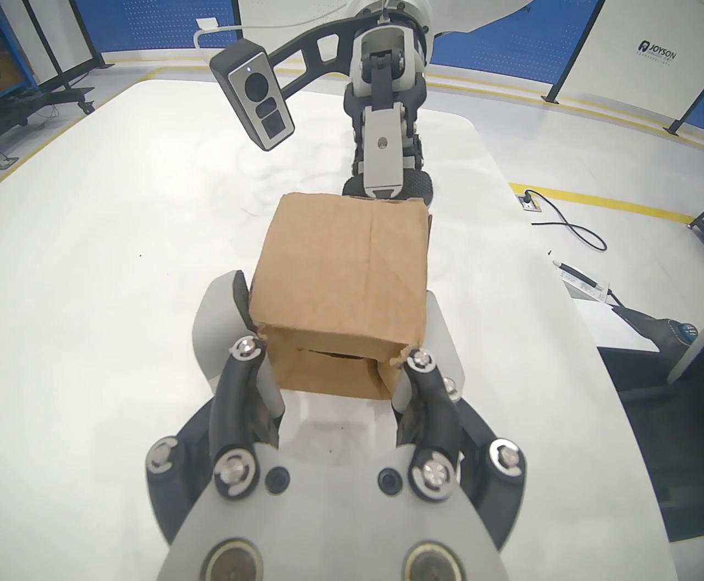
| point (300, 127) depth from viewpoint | 36 centimeters |
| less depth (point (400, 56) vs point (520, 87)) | point (400, 56) |
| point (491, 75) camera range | 233 centimeters |
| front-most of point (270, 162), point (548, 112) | point (270, 162) |
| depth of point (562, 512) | 13 centimeters |
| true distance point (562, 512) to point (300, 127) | 46 centimeters |
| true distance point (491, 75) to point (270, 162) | 319 centimeters |
